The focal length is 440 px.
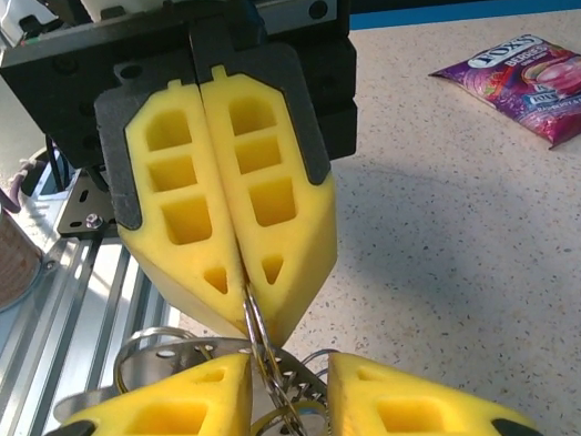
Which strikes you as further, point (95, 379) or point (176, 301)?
point (95, 379)

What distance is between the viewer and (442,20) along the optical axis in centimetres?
60.4

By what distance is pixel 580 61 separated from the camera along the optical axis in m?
0.442

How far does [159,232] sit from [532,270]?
1.015 ft

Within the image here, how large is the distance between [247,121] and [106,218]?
307 millimetres

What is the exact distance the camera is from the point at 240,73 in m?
0.111

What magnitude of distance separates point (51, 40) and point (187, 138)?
0.050 m

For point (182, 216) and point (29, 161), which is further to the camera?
point (29, 161)

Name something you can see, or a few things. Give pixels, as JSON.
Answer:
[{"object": "ring", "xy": [256, 332]}]

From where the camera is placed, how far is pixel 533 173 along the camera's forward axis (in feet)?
1.274

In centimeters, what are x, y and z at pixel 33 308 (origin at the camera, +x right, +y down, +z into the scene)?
(-19.8, 7.0, 32.9)

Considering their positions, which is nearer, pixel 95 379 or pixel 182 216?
pixel 182 216

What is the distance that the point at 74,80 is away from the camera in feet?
0.395

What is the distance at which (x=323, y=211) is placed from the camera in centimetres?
10.0

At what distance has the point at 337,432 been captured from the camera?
3.16 inches

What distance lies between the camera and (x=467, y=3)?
0.637m

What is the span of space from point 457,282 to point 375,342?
0.260 ft

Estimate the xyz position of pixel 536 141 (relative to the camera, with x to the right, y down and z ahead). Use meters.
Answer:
(0.236, -0.074, 0.417)
